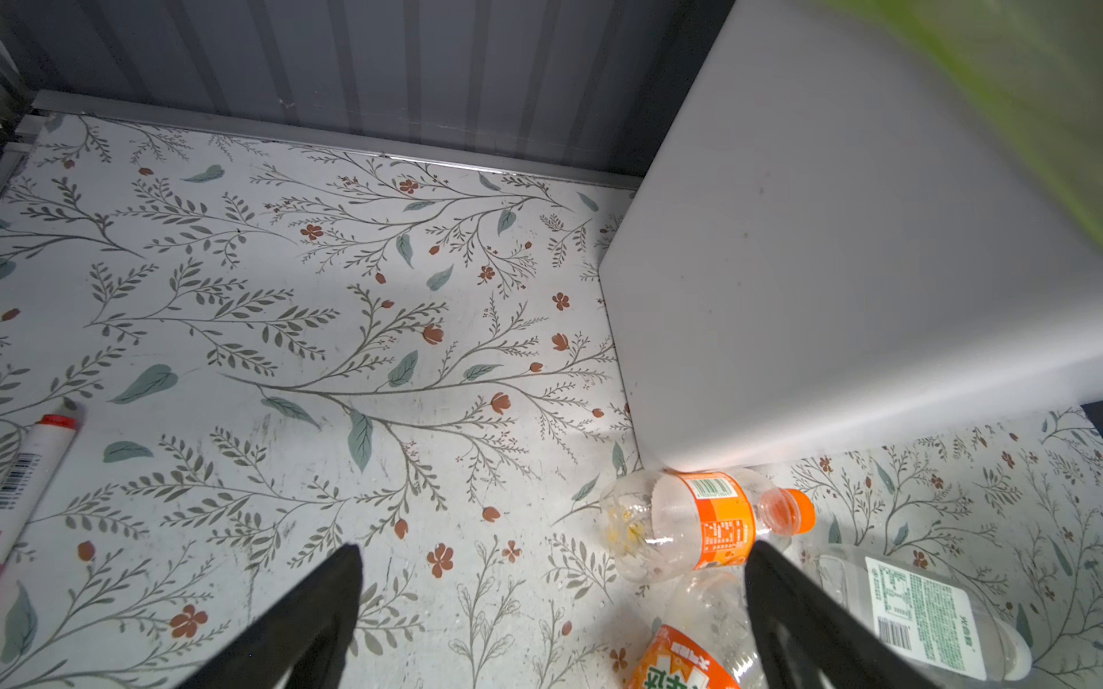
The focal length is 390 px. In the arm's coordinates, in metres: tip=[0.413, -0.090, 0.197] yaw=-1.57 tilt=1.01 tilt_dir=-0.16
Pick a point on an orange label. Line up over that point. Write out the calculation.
Orange label: at (725, 510)
Spot straight below the gripper: (476, 578)
Error right in the picture ≈ 0.148 m
Error up in the picture ≈ 0.034 m
Picture right, in the arm's axes = (cos(yaw), sin(yaw)) = (cos(-1.57), sin(-1.57)) = (0.001, -1.000)
Picture up, in the arm's axes = (-sin(yaw), cos(yaw)) = (1.000, 0.001)
Move = error right × picture right + error up × picture up = 0.148 × (0.001, -1.000) + 0.034 × (1.000, 0.001) = (0.034, -0.148) m
Goal = tip + move = (0.413, -0.090) + (0.034, -0.148) = (0.447, -0.238) m
Distance to move = √(0.034² + (-0.148)²) = 0.152 m
Lined up before the move (within 0.02 m)? 0.152 ≥ 0.02, so no
